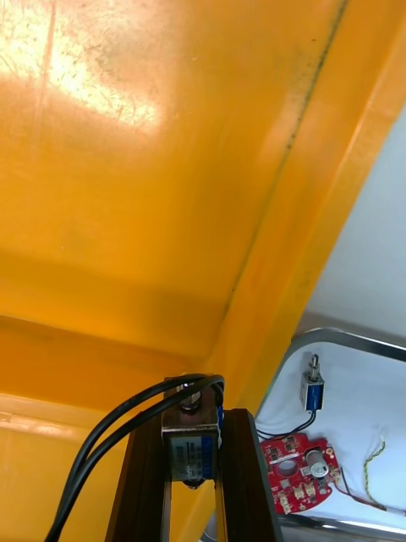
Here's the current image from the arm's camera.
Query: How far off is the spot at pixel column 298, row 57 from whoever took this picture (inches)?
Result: Roughly 7.6 inches from the viewpoint.
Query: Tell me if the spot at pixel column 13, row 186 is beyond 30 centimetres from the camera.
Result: no
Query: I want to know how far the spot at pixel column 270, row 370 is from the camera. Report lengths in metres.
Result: Close to 0.194 metres.
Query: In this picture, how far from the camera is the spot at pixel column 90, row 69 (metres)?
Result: Around 0.190 metres.
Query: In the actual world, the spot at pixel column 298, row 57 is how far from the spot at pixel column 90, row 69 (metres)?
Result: About 0.121 metres, straight-line.
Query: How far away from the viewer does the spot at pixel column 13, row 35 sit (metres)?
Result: 0.182 metres from the camera.
